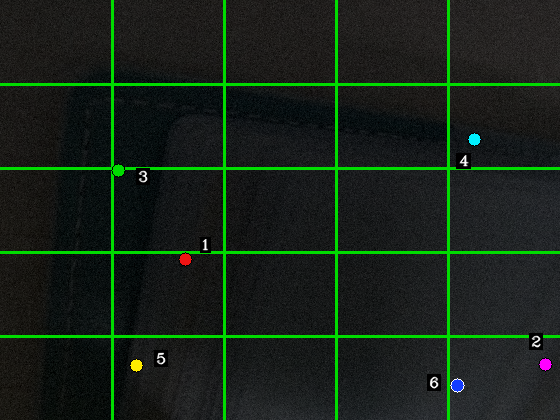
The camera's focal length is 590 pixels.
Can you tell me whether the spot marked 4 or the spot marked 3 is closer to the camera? spot marked 3
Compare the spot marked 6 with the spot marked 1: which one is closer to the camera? spot marked 1
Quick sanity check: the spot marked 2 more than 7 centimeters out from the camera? Yep.
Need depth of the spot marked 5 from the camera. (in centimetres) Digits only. 8.8
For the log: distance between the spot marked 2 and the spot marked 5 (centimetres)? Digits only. 8.5
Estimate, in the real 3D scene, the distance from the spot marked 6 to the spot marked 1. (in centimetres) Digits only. 6.1
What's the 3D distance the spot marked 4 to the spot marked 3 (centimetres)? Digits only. 6.1
